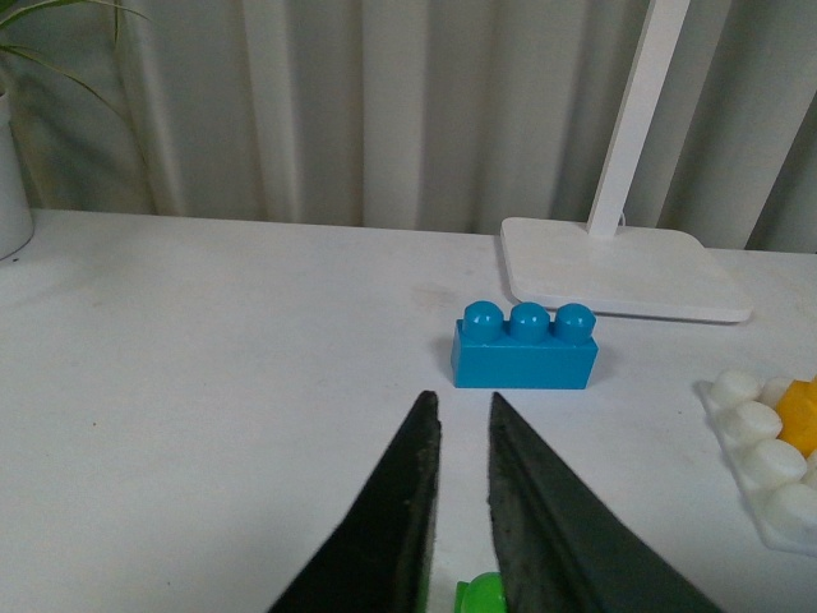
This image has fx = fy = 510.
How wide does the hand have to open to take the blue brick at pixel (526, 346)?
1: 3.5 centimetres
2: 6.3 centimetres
2
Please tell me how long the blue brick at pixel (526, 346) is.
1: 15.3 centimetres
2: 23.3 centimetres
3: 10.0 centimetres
3
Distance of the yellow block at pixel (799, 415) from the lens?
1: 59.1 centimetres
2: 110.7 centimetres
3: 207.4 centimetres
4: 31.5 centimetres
4
